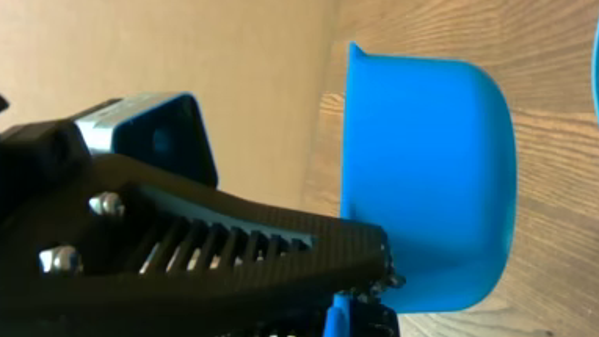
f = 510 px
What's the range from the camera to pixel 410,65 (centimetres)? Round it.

about 13 cm

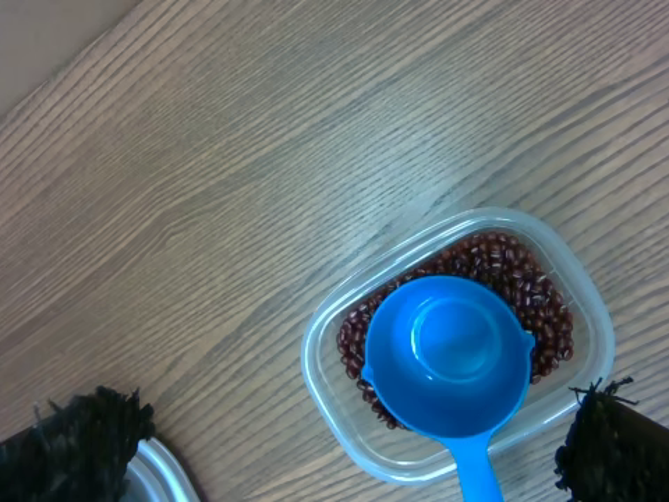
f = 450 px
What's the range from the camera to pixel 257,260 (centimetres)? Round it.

about 34 cm

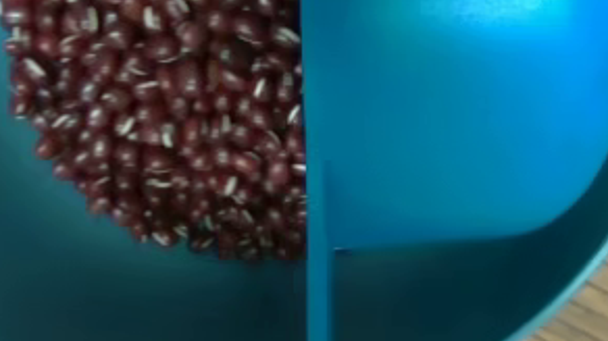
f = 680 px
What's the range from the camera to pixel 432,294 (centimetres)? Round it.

about 15 cm

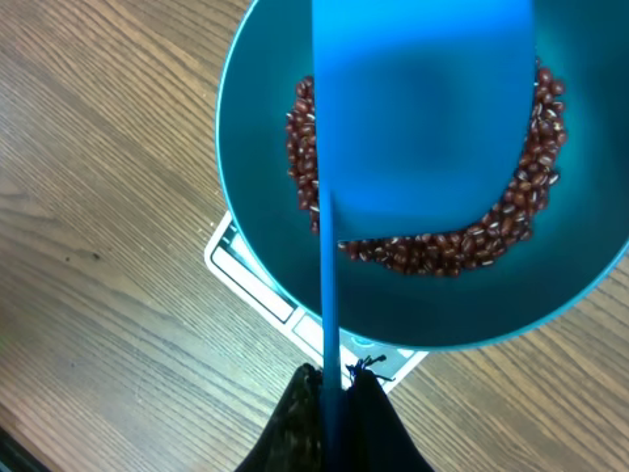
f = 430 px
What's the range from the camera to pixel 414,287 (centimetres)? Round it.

about 21 cm

